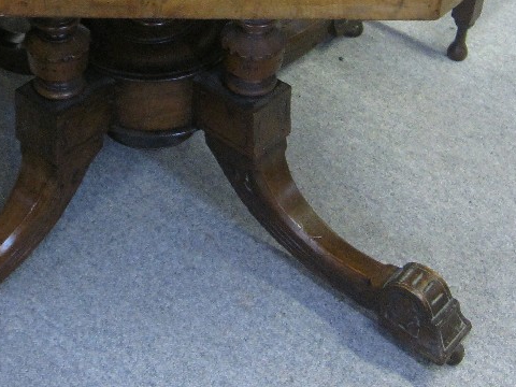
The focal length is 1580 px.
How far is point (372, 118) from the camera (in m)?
1.94
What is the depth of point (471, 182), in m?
1.84
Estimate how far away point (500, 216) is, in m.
1.79
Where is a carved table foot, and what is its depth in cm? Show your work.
Pixel: (289, 214)
Edge pixels: (213, 75), (441, 362)
Size in pixels = sqrt((441 - 213)^2 + (362 - 75)^2) = 367 px
Actual size: about 38.0 cm
Depth = focal length * actual size / size in pixels = 1580 * 38.0 / 367 = 163.6 cm
